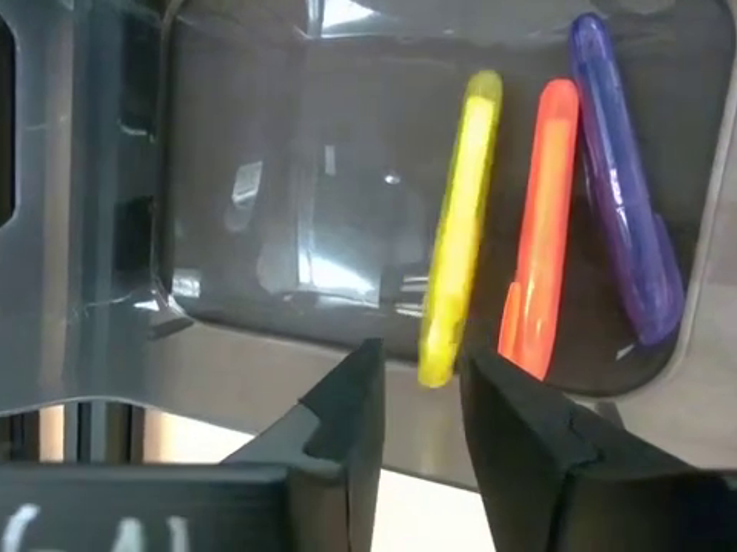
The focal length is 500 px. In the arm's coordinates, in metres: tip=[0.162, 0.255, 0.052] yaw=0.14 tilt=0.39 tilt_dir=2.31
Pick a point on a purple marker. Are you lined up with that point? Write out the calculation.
Purple marker: pixel (637, 244)
Spot straight below the gripper: (447, 343)
Offset right in the image ≈ 0.052 m
Offset up in the image ≈ 0.028 m
Image right, in the arm's axes = (cos(yaw), sin(yaw)) = (cos(0.14), sin(0.14)) = (0.990, 0.140)
Image up, in the arm's axes = (-sin(yaw), cos(yaw)) = (-0.140, 0.990)
Move = offset right · image right + offset up · image up = 0.052 · (0.990, 0.140) + 0.028 · (-0.140, 0.990) = (0.048, 0.035) m
Target = tip + move = (0.162, 0.255) + (0.048, 0.035) = (0.210, 0.290) m
Distance to move = √(0.048² + 0.035²) = 0.059 m
Lined up (within 0.02 m)? 0.059 ≥ 0.02, so no
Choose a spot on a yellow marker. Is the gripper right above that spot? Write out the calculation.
Yellow marker: pixel (464, 204)
Spot straight below the gripper: (447, 343)
Offset right in the image ≈ 0.005 m
Offset up in the image ≈ 0.039 m
Image right, in the arm's axes = (cos(yaw), sin(yaw)) = (cos(0.14), sin(0.14)) = (0.990, 0.140)
Image up, in the arm's axes = (-sin(yaw), cos(yaw)) = (-0.140, 0.990)
Move = offset right · image right + offset up · image up = 0.005 · (0.990, 0.140) + 0.039 · (-0.140, 0.990) = (-0.001, 0.039) m
Target = tip + move = (0.162, 0.255) + (-0.001, 0.039) = (0.161, 0.294) m
Distance to move = √((-0.001)² + 0.039²) = 0.039 m
Lined up (within 0.02 m)? 0.039 ≥ 0.02, so no
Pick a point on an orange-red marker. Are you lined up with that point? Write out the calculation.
Orange-red marker: pixel (528, 322)
Spot straight below the gripper: (447, 343)
Offset right in the image ≈ 0.023 m
Offset up in the image ≈ 0.006 m
Image right, in the arm's axes = (cos(yaw), sin(yaw)) = (cos(0.14), sin(0.14)) = (0.990, 0.140)
Image up, in the arm's axes = (-sin(yaw), cos(yaw)) = (-0.140, 0.990)
Move = offset right · image right + offset up · image up = 0.023 · (0.990, 0.140) + 0.006 · (-0.140, 0.990) = (0.022, 0.009) m
Target = tip + move = (0.162, 0.255) + (0.022, 0.009) = (0.184, 0.264) m
Distance to move = √(0.022² + 0.009²) = 0.024 m
Lined up (within 0.02 m)? 0.024 ≥ 0.02, so no
